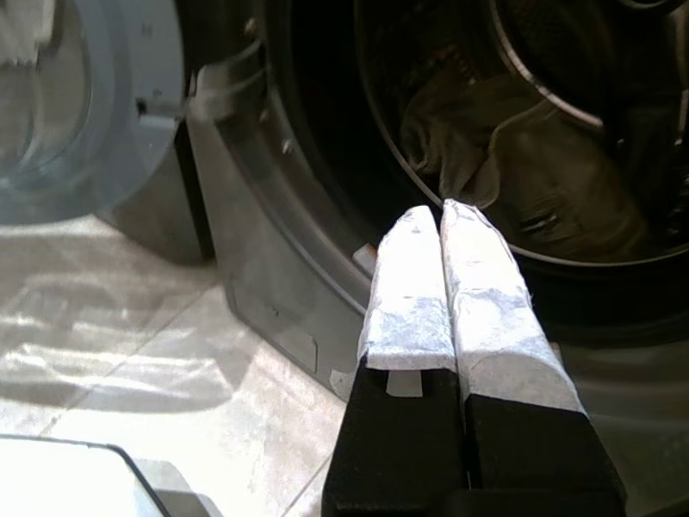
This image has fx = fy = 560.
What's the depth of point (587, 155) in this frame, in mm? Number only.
573

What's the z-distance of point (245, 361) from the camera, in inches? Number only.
35.9

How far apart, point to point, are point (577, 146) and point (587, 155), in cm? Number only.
1.5

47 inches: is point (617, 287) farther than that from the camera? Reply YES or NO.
NO.

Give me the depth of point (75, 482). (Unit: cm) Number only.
57.2

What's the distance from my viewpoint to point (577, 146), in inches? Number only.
22.7

